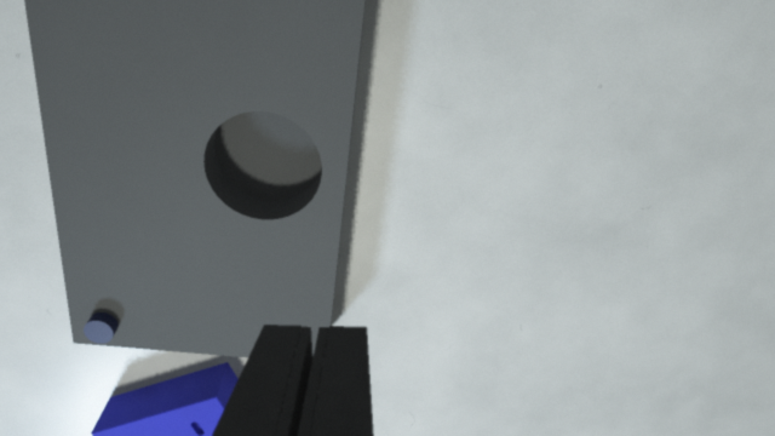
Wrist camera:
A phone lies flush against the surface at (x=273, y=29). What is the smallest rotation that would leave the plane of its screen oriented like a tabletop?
about 0 deg
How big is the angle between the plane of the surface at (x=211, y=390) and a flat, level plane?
about 89 deg
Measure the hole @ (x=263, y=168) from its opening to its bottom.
about 0.8 inches
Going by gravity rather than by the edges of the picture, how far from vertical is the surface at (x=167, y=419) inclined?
about 89 deg
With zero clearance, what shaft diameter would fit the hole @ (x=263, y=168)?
about 1.9 inches
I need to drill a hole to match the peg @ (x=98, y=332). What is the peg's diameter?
about 0.5 inches
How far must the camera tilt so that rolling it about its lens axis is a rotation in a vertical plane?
about 62 deg
